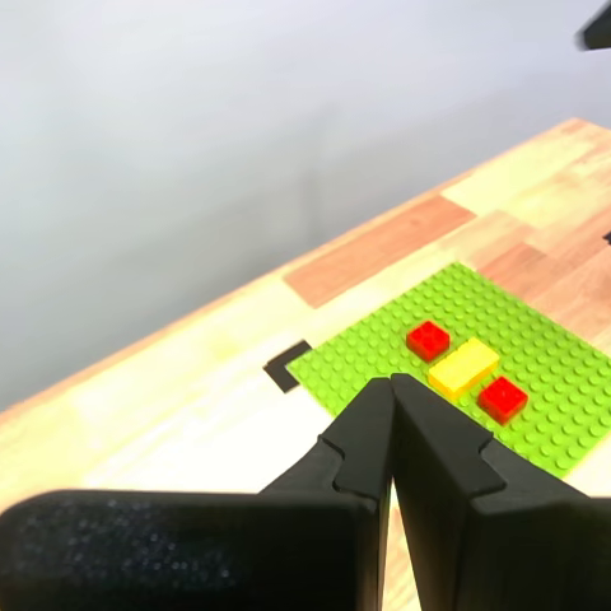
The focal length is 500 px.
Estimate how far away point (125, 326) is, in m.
1.151
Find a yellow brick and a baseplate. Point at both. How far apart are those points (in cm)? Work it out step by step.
Yellow brick: pixel (471, 362), depth: about 48.4 cm
Baseplate: pixel (582, 391), depth: about 47.1 cm
Gap in the image plane: about 10.5 cm
Depth gap = 48.4 - 47.1 = 1.3 cm
Total distance = sqrt(gap in the image plane^2 + depth gap^2) = sqrt(10.5^2 + 1.3^2) = 10.6 cm
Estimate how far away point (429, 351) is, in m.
0.499
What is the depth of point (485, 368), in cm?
47.9
